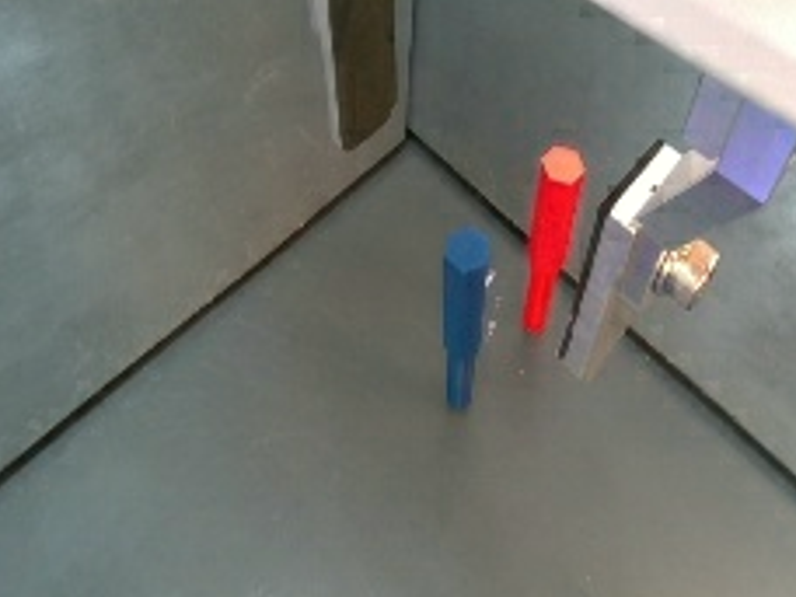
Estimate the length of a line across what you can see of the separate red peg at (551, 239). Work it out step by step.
True span ≈ 2.5 cm
Opposite edges: (527, 236), (572, 243)
Apparent span = √((572 - 527)² + (243 - 236)²) = 46 px
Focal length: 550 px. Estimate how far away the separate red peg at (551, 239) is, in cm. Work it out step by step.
Distance from the camera = focal length × true span / apparent span = 550 × 2.5 / 46 = 29.9 cm
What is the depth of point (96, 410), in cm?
33.2
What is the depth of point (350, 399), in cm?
33.5
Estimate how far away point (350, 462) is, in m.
0.316
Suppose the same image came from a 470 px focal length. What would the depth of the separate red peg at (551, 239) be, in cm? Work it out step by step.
Distance from the camera = focal length × true span / apparent span = 470 × 2.5 / 46 = 25.5 cm
